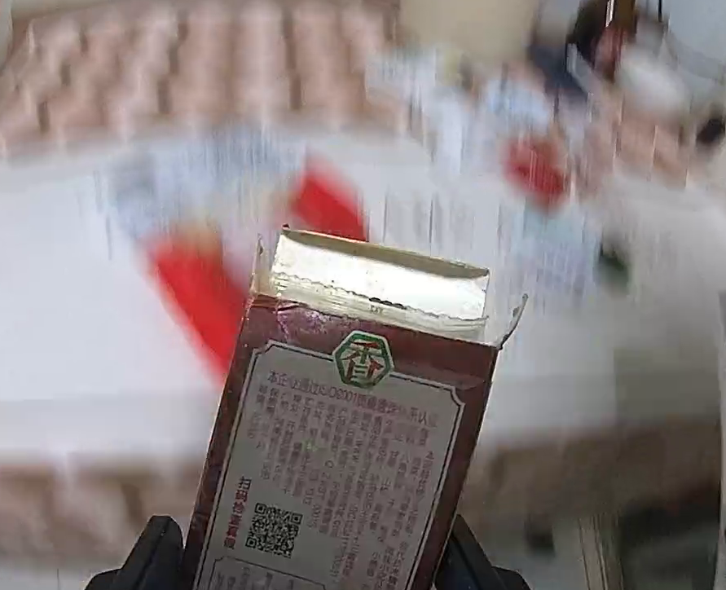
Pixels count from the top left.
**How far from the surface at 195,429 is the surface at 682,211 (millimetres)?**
529 millimetres

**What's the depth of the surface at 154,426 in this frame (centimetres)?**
25.2 centimetres

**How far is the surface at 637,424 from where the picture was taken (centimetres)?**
31.9 centimetres

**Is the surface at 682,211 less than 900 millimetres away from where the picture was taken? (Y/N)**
Y

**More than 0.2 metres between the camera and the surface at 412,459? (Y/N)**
N

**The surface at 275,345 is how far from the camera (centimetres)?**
10.0 centimetres

